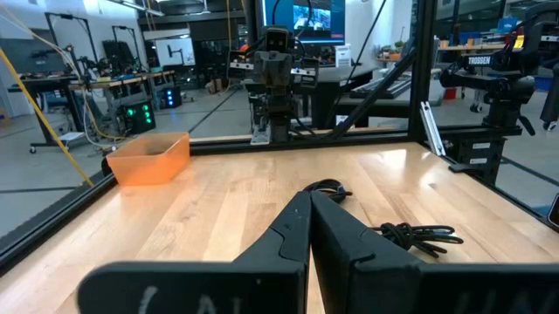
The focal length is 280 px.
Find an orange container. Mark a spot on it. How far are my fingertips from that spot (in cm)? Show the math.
Where the fingertips would meet: at (308, 208), depth ≈ 11.0 cm
Orange container: at (150, 160), depth ≈ 57.2 cm
Forward = object depth - fingertip depth = 57.2 - 11.0 = 46.2 cm
Right of the fingertips ≈ -27.6 cm
Down from the fingertips ≈ -1.6 cm
Total distance = √(forward² + right² + down²) = √(46.2² + (-27.6)² + (-1.6)²) = 53.8 cm
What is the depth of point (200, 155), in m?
0.752
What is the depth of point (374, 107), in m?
0.979
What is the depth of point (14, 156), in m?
3.669
